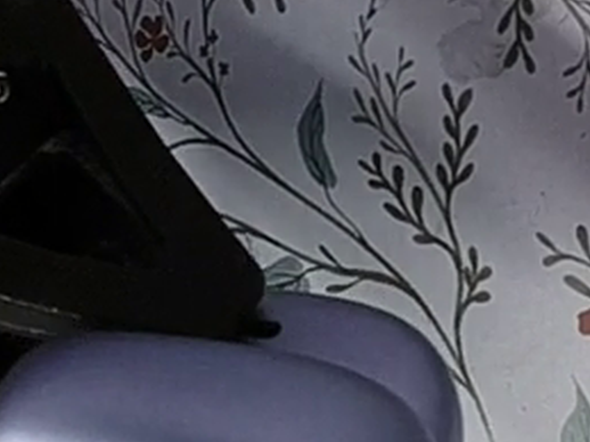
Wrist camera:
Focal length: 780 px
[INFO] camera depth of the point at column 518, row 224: 0.18 metres
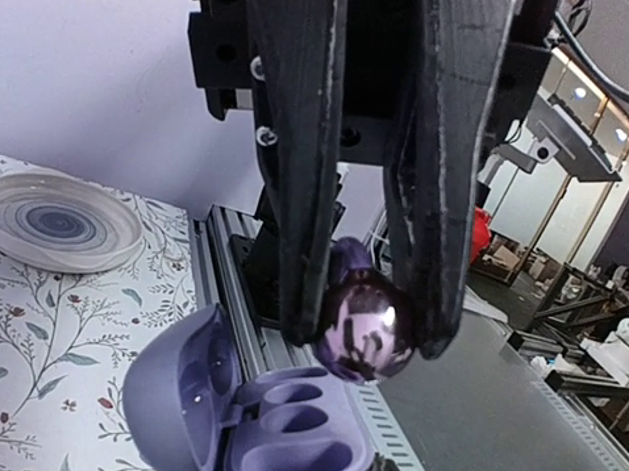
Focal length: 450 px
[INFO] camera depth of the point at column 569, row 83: 4.14 metres
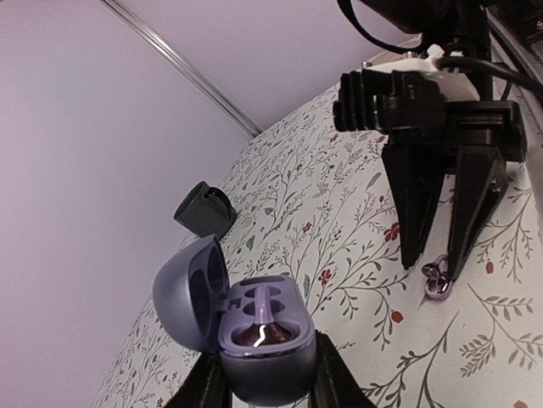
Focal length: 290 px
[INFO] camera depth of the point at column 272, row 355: 0.06 metres
